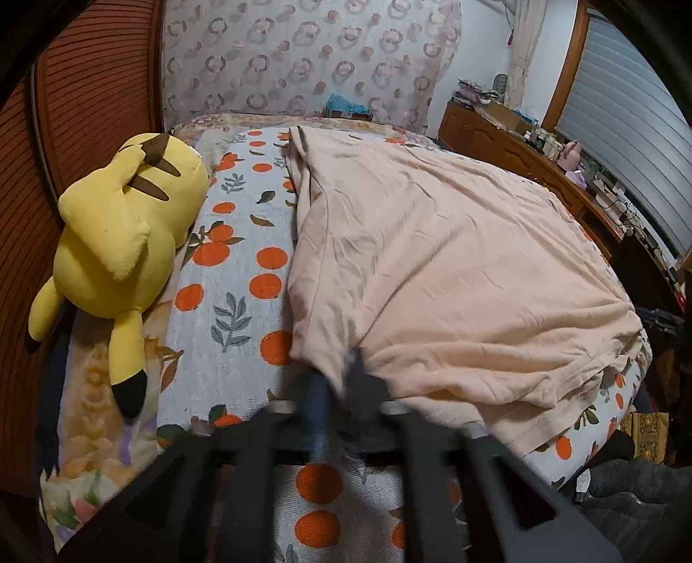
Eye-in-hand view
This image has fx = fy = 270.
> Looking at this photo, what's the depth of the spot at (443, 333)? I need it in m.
0.140 metres
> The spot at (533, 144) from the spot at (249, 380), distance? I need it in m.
2.110 metres
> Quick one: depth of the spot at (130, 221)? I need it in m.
0.276 metres
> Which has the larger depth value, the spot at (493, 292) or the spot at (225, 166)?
the spot at (225, 166)
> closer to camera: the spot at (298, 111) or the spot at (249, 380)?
the spot at (249, 380)
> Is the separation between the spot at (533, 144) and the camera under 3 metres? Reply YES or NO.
YES
